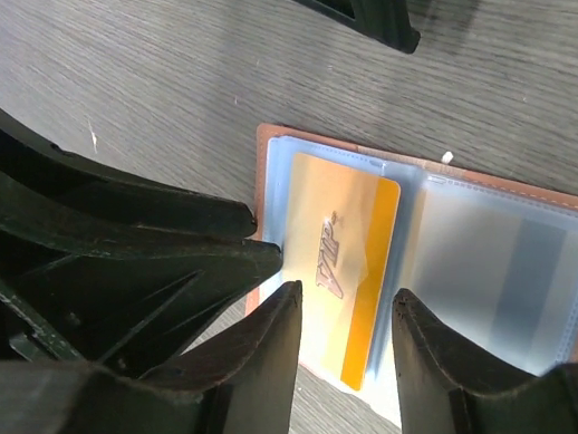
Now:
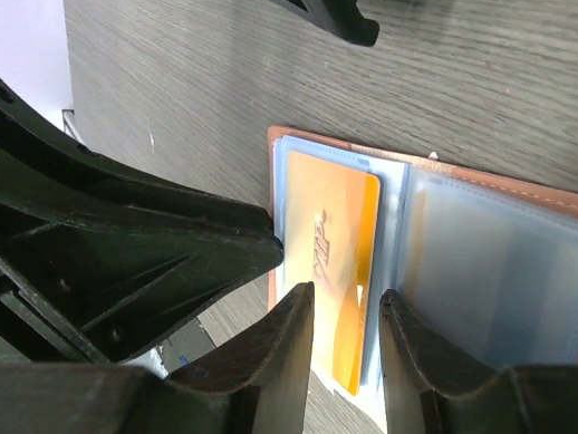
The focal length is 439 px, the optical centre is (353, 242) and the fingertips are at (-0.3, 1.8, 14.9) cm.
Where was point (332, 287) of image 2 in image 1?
[340, 287]
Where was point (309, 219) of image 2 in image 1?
[315, 221]
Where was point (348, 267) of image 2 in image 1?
[358, 267]
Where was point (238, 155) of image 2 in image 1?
[215, 154]
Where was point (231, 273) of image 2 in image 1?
[235, 285]
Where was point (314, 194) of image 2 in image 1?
[321, 196]
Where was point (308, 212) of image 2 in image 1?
[314, 214]
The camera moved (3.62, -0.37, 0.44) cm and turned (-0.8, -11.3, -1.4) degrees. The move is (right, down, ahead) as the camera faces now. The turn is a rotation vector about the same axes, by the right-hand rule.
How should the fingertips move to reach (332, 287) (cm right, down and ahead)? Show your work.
Same point in image 1: (340, 287)
Lens distortion: small
Corrected for the turn = (340, 287) rotated by (0.8, 11.3, 1.4) degrees = (426, 282)
Parallax in x = 426 − 332 = 94 px
Pixels from centre = 426 − 353 = 73 px
Depth = (focal length × move right − pixels from centre × move ahead) ÷ parallax = (439 × 3.62 − 73 × 0.44) ÷ 94 = (1589.18 − 32.12) ÷ 94 = 1557.06 ÷ 94 = 16.6 cm
Right of the camera = (x − centre x) × depth ÷ focal length = (332 − 353) × 16.6 ÷ 439 = -0.8 cm
Down from the camera = (y − centre y) × depth ÷ focal length = (287 − 242) × 16.6 ÷ 439 = 1.7 cm
From the fingertips = (right, down, depth) − fingertips = (-0.8, 1.7, 16.6) − (-0.3, 1.8, 14.9) = (-0.5, -0.1, 1.7) cm
Would the fingertips close on that exact spot? maybe
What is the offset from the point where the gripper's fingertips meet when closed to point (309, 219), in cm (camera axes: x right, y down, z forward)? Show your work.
Same point in image 1: (315, 221)
Lens distortion: small
Corrected for the turn = (315, 221) rotated by (0.8, 11.3, 1.4) degrees = (402, 215)
Parallax in x = 402 − 309 = 93 px
Pixels from centre = 402 − 353 = 49 px
Depth = (focal length × move right − pixels from centre × move ahead) ÷ parallax = (439 × 3.62 − 49 × 0.44) ÷ 93 = (1589.18 − 21.56) ÷ 93 = 1567.62 ÷ 93 = 16.9 cm
Right of the camera = (x − centre x) × depth ÷ focal length = (309 − 353) × 16.9 ÷ 439 = -1.7 cm
Down from the camera = (y − centre y) × depth ÷ focal length = (219 − 242) × 16.9 ÷ 439 = -0.9 cm
From the fingertips = (right, down, depth) − fingertips = (-1.7, -0.9, 16.9) − (-0.3, 1.8, 14.9) = (-1.4, -2.7, 2.0) cm
Would the fingertips close on that exact spot? no
